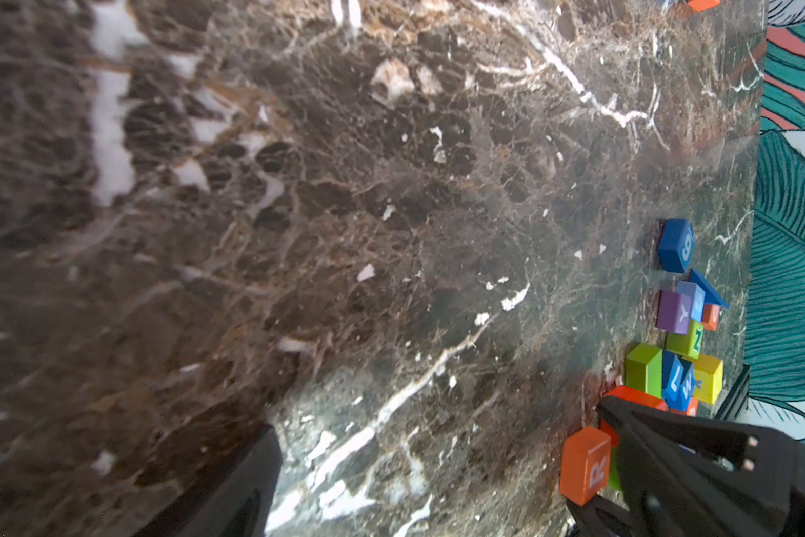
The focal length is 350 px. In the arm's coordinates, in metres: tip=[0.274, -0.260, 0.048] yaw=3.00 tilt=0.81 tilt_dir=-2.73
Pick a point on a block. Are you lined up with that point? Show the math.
Block: at (586, 453)
Where the gripper would land, going straight down: (384, 397)
Error right in the image ≈ 0.114 m
Error up in the image ≈ -0.062 m
Image right, in the arm's axes = (cos(yaw), sin(yaw)) = (cos(3.00), sin(3.00)) = (-0.990, 0.141)
Image up, in the arm's axes = (-sin(yaw), cos(yaw)) = (-0.141, -0.990)
Move = error right × image right + error up × image up = 0.114 × (-0.990, 0.141) + (-0.062) × (-0.141, -0.990) = (-0.104, 0.077) m
New position = tip + move = (0.274, -0.260) + (-0.104, 0.077) = (0.170, -0.183) m
Length of the move = √((-0.104)² + 0.077²) = 0.129 m
Lined up (within 0.02 m)? 0.129 ≥ 0.02, so no
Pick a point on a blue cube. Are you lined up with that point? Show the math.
Blue cube: at (675, 248)
Where the gripper would land, going straight down: (384, 397)
Error right in the image ≈ 0.245 m
Error up in the image ≈ 0.035 m
Image right, in the arm's axes = (cos(yaw), sin(yaw)) = (cos(3.00), sin(3.00)) = (-0.990, 0.141)
Image up, in the arm's axes = (-sin(yaw), cos(yaw)) = (-0.141, -0.990)
Move = error right × image right + error up × image up = 0.245 × (-0.990, 0.141) + 0.035 × (-0.141, -0.990) = (-0.247, 0.000) m
New position = tip + move = (0.274, -0.260) + (-0.247, 0.000) = (0.027, -0.260) m
Length of the move = √((-0.247)² + 0.000²) = 0.247 m
Lined up (within 0.02 m)? 0.247 ≥ 0.02, so no
